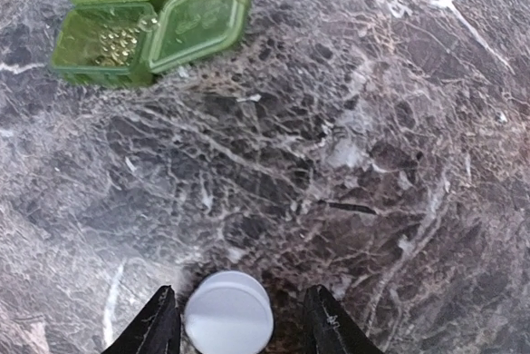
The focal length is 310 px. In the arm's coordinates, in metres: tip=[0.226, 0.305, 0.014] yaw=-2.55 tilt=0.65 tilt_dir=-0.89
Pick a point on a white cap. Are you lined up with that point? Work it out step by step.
White cap: pixel (227, 312)
Spot straight below the gripper: (241, 301)
Error right in the picture ≈ -0.004 m
Error up in the picture ≈ 0.000 m
Picture right, in the arm's axes = (cos(yaw), sin(yaw)) = (cos(-2.55), sin(-2.55)) = (-0.830, -0.558)
Picture up, in the arm's axes = (-sin(yaw), cos(yaw)) = (0.558, -0.830)
Move = error right * picture right + error up * picture up = -0.004 * (-0.830, -0.558) + 0.000 * (0.558, -0.830) = (0.003, 0.002) m
New position = tip + move = (0.226, 0.305) + (0.003, 0.002) = (0.229, 0.307) m
Distance to move = sqrt(0.003^2 + 0.002^2) = 0.004 m
Lined up (within 0.02 m)? 0.004 < 0.02, so yes
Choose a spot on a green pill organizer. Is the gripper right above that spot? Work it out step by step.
Green pill organizer: pixel (110, 44)
Spot straight below the gripper: (241, 301)
Error right in the picture ≈ -0.052 m
Error up in the picture ≈ 0.093 m
Picture right, in the arm's axes = (cos(yaw), sin(yaw)) = (cos(-2.55), sin(-2.55)) = (-0.830, -0.558)
Picture up, in the arm's axes = (-sin(yaw), cos(yaw)) = (0.558, -0.830)
Move = error right * picture right + error up * picture up = -0.052 * (-0.830, -0.558) + 0.093 * (0.558, -0.830) = (0.095, -0.048) m
New position = tip + move = (0.226, 0.305) + (0.095, -0.048) = (0.321, 0.257) m
Distance to move = sqrt(0.095^2 + (-0.048)^2) = 0.106 m
Lined up (within 0.02 m)? 0.106 >= 0.02, so no
